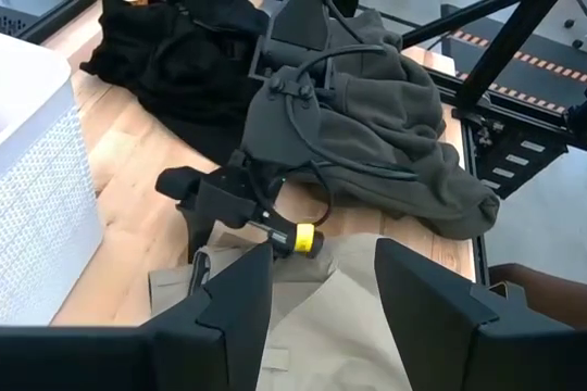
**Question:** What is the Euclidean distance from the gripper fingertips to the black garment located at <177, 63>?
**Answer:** approximately 17.7 inches

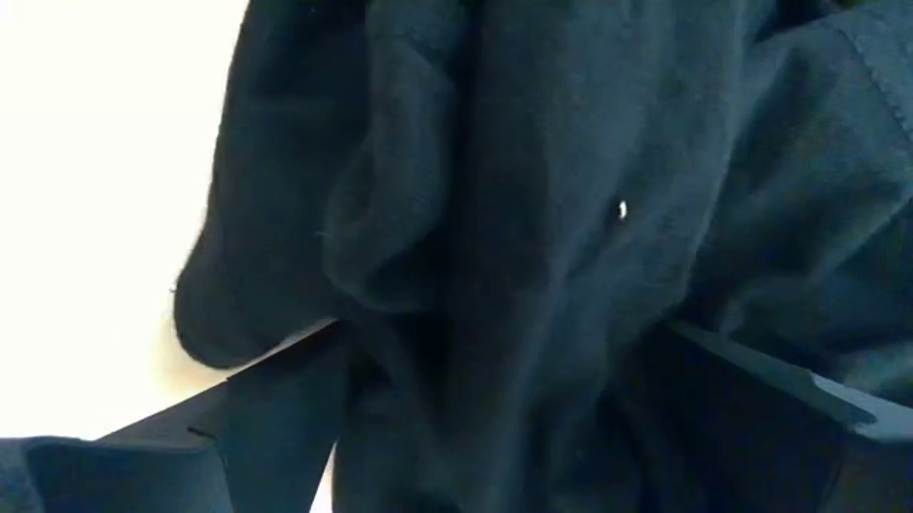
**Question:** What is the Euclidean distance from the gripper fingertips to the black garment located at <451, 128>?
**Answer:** approximately 2.1 inches

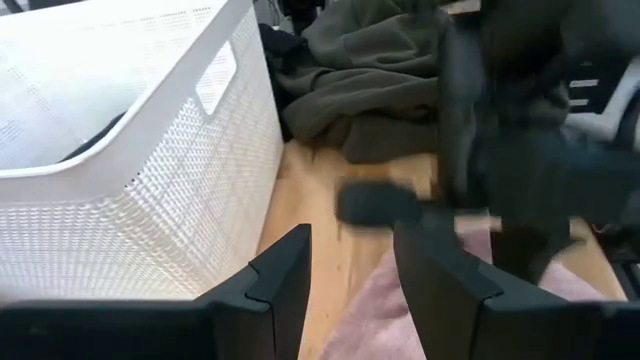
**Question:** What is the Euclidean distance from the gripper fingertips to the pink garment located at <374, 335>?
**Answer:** approximately 8.2 inches

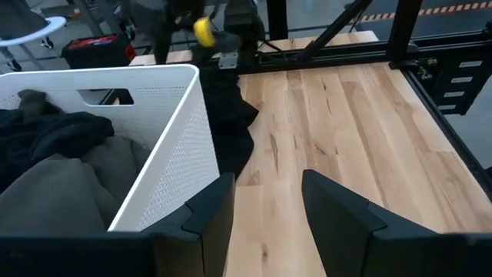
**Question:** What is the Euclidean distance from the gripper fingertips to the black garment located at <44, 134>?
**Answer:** approximately 10.6 inches

